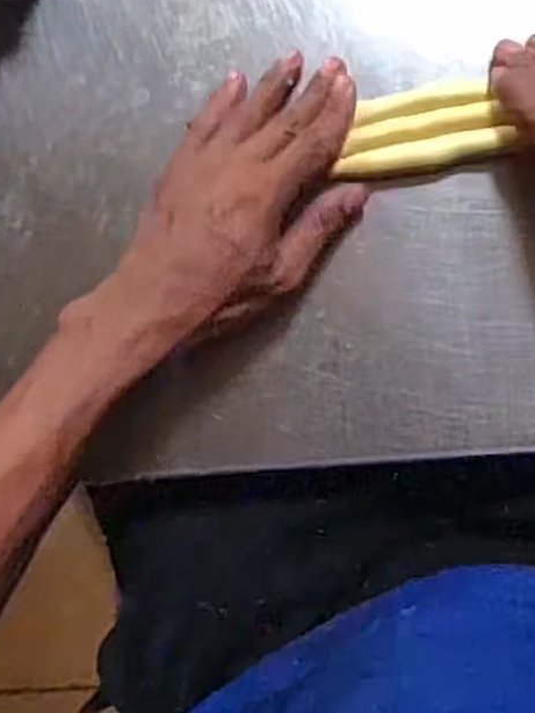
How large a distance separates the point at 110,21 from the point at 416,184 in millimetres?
202

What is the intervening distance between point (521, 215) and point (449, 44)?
10.7cm

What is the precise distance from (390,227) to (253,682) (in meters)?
0.26

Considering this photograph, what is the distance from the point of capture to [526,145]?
389 mm

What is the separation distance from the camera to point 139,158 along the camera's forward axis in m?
0.45

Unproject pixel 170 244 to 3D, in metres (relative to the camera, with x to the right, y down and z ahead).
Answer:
(-0.046, -0.055, 0.373)

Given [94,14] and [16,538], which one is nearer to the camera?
[16,538]

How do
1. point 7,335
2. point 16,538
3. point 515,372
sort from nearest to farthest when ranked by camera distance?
point 16,538, point 515,372, point 7,335

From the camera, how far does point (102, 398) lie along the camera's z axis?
0.36m

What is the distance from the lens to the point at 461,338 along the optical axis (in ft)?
1.36

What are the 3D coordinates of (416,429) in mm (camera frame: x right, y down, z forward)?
(80, 37, 421)

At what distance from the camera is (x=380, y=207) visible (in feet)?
1.34

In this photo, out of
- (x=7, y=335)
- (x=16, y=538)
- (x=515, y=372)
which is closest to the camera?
(x=16, y=538)

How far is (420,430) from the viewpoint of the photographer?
0.42m

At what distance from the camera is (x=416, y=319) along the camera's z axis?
419mm

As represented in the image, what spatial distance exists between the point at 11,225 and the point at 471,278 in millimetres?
261

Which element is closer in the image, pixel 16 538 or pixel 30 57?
pixel 16 538

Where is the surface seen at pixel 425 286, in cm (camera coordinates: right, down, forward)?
(8.6, -3.9, 41.6)

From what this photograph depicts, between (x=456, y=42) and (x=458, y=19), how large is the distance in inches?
0.55

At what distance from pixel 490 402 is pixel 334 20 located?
23.0cm

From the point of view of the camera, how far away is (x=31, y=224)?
453mm

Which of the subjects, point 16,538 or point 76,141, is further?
point 76,141

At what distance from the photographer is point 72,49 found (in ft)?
1.45
